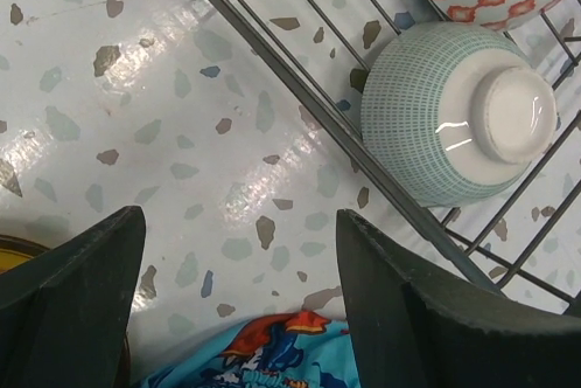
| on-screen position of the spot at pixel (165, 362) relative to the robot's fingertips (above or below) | Below |
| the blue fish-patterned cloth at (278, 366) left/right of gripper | Right |
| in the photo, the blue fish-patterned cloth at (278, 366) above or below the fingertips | Below |
